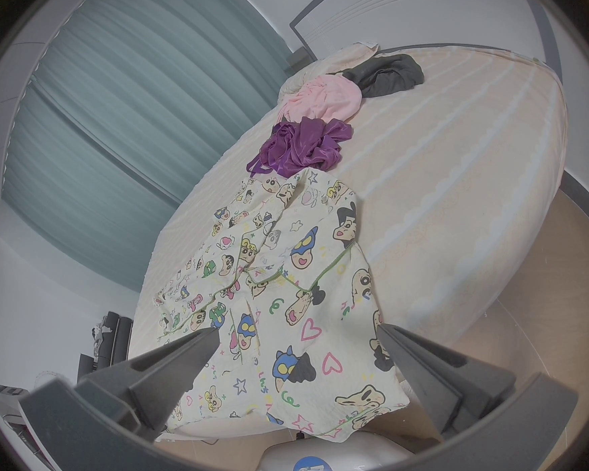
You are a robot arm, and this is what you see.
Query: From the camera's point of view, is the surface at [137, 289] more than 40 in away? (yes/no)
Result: yes
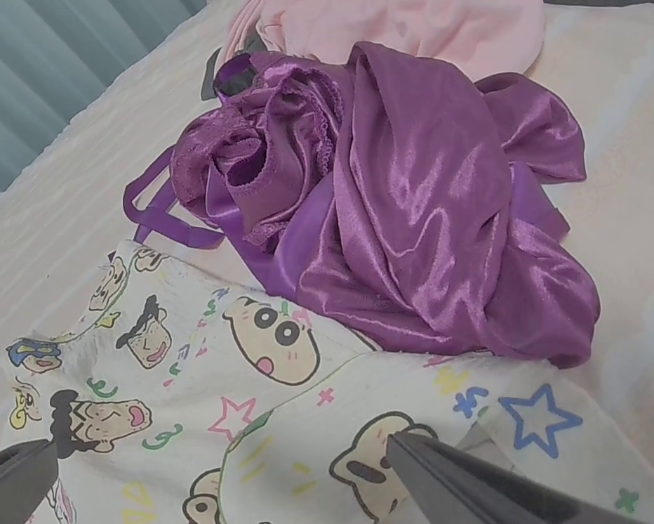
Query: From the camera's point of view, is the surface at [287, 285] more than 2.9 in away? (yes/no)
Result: yes
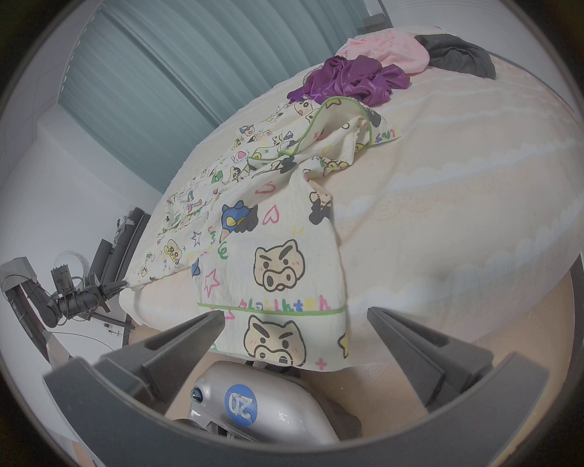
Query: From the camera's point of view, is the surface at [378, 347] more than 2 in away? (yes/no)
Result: yes
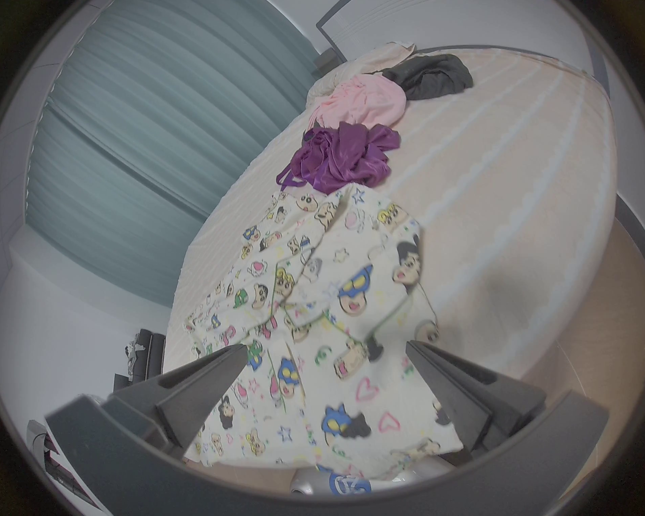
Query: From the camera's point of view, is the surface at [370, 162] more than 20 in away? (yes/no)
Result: no
